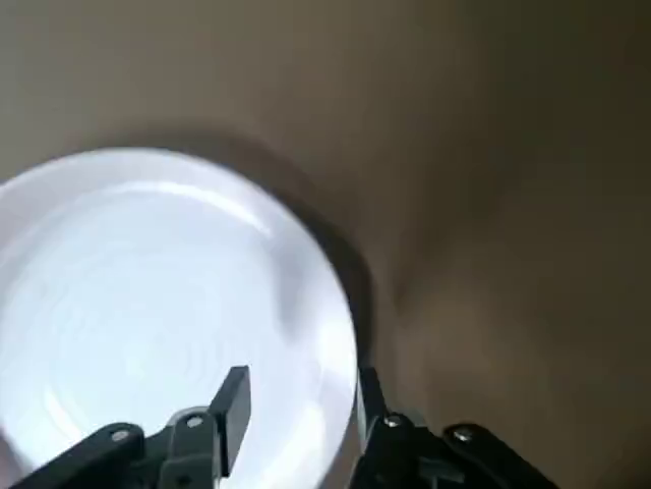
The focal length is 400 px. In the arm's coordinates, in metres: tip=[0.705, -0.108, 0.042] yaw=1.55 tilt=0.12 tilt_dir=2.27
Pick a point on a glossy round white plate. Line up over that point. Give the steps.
Glossy round white plate: pixel (155, 272)
Spot straight below the gripper: (303, 358)
Gap right in the picture ≈ -0.069 m
Gap up in the picture ≈ 0.043 m
Picture right, in the arm's axes = (cos(yaw), sin(yaw)) = (cos(1.55), sin(1.55)) = (0.021, 1.000)
Picture up, in the arm's axes = (-sin(yaw), cos(yaw)) = (-1.000, 0.021)
Move = gap right · picture right + gap up · picture up = -0.069 · (0.021, 1.000) + 0.043 · (-1.000, 0.021) = (-0.044, -0.068) m
Target = tip + move = (0.705, -0.108) + (-0.044, -0.068) = (0.661, -0.176) m
Length of the move = √((-0.044)² + (-0.068)²) = 0.081 m
Lined up before the move (within 0.02 m)? 0.081 ≥ 0.02, so no
